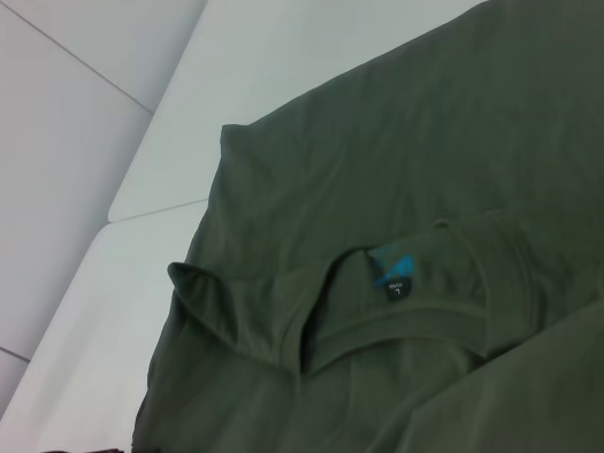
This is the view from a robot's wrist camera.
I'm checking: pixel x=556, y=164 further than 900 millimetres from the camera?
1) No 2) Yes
1
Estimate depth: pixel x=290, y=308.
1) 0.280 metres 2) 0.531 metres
2
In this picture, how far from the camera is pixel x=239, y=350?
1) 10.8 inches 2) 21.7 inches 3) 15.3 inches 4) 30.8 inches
2
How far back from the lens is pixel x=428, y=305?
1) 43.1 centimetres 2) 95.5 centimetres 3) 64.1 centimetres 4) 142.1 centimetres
1
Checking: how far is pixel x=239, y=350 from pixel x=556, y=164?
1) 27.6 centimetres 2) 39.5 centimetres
1
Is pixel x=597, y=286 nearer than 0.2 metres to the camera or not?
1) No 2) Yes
1
